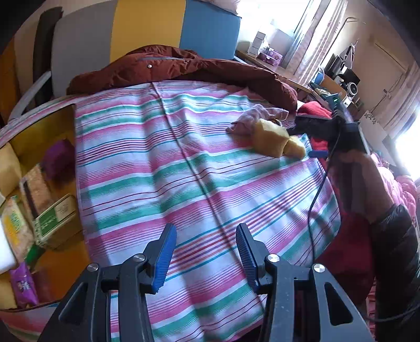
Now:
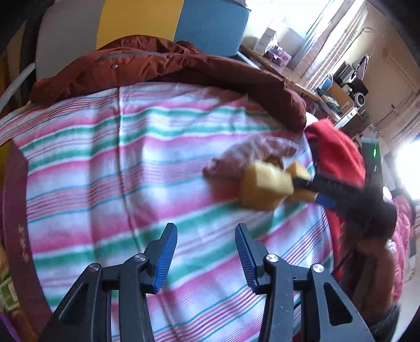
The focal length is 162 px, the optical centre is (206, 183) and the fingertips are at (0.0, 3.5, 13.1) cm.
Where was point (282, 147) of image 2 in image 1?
[277, 112]
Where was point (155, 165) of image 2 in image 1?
[194, 124]
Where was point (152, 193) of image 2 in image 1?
[197, 136]
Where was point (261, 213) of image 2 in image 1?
[270, 157]
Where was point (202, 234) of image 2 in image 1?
[233, 164]
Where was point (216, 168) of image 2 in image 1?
[234, 127]
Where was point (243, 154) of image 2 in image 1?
[251, 116]
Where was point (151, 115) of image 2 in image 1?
[184, 98]
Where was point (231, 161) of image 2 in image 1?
[244, 120]
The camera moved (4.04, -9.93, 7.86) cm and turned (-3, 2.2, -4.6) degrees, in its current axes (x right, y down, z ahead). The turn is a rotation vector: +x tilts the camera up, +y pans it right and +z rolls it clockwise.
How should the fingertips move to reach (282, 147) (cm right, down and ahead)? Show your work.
Same point in image 1: (277, 112)
Lens distortion: too large to triangulate
Depth ≈ 20.4 cm
Right of the camera ≈ 10.6 cm
Down from the camera ≈ -5.0 cm
From the fingertips = (right, down, depth) − fingertips = (10.6, -5.0, 20.4) − (0.0, 3.5, 13.1) = (10.6, -8.5, 7.3) cm
Between the fingers? no
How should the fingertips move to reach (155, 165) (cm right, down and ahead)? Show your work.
Same point in image 1: (194, 124)
Lens distortion: too large to triangulate
Depth ≈ 18.8 cm
Right of the camera ≈ -6.1 cm
Down from the camera ≈ -2.3 cm
From the fingertips = (right, down, depth) − fingertips = (-6.1, -2.3, 18.8) − (0.0, 3.5, 13.1) = (-6.1, -5.8, 5.7) cm
Between the fingers? no
